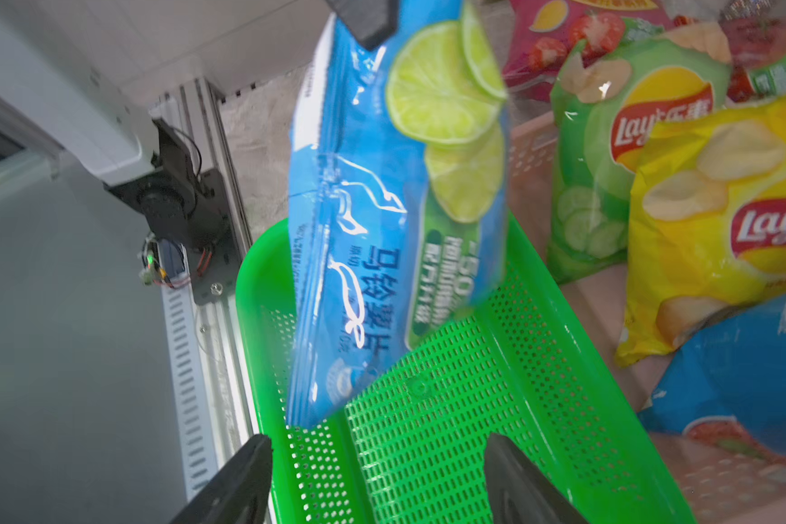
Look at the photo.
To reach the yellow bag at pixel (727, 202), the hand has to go right.
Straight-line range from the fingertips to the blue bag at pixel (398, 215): 7.3 cm.
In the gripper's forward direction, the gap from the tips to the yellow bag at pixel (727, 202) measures 15.0 cm.
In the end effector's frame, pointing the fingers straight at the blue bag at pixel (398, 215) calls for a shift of 0.6 cm right and 5.5 cm up.
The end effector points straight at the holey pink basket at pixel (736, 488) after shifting 31.1 cm right and 18.5 cm down.
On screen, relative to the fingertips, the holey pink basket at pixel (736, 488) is lower.
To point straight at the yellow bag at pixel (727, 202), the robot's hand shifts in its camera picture up.
